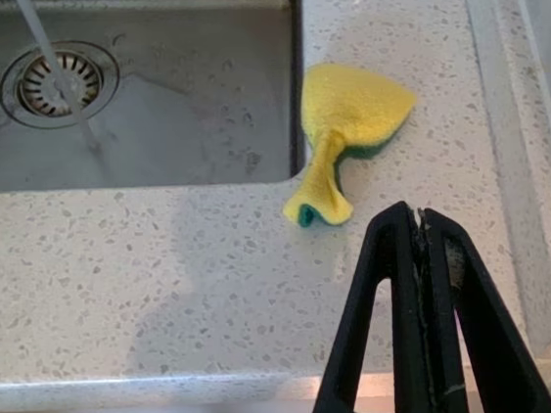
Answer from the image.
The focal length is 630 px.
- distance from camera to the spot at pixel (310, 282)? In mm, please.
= 267
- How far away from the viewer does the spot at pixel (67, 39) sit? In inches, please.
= 27.3
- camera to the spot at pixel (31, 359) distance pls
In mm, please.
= 257
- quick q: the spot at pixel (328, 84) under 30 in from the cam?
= yes
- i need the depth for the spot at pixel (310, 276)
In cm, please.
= 26.8
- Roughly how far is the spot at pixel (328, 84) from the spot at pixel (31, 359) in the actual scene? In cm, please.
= 17.7
